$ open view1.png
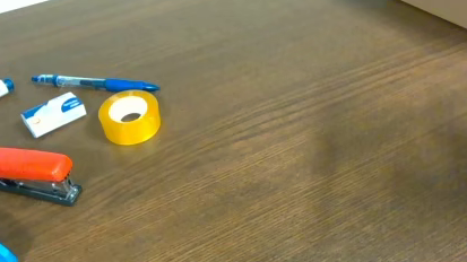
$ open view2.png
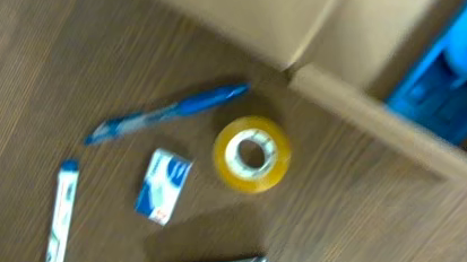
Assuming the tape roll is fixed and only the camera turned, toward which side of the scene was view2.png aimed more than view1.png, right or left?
Left.

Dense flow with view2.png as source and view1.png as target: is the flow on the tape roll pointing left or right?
Left.

